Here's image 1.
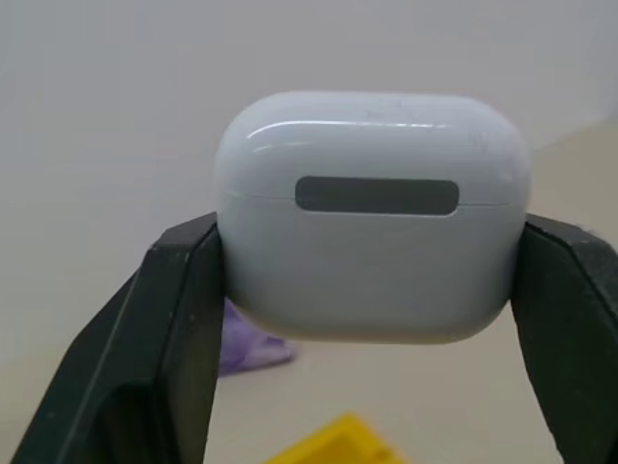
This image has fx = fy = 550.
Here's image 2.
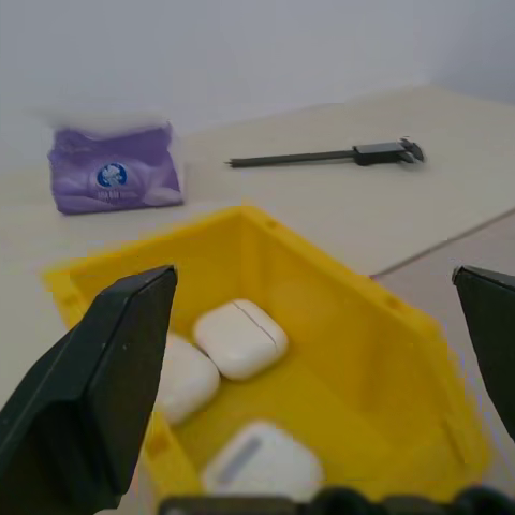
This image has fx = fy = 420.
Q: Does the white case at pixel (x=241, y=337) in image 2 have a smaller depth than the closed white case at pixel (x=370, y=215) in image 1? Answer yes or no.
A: no
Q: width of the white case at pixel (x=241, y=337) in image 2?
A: 4.1 cm
